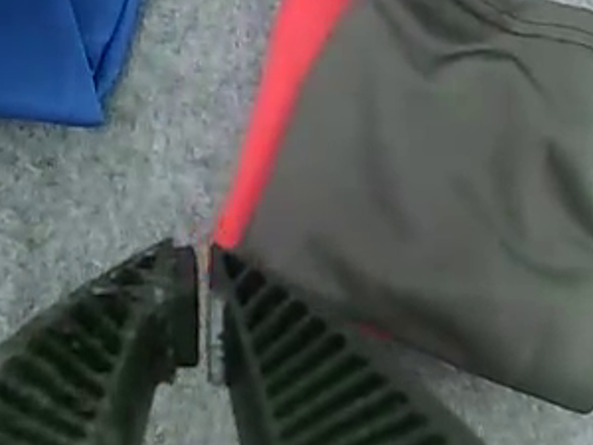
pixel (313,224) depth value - 0.339m
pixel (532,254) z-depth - 0.366m
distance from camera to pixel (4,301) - 0.306m
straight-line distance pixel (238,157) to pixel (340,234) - 0.052m
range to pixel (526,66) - 0.388m
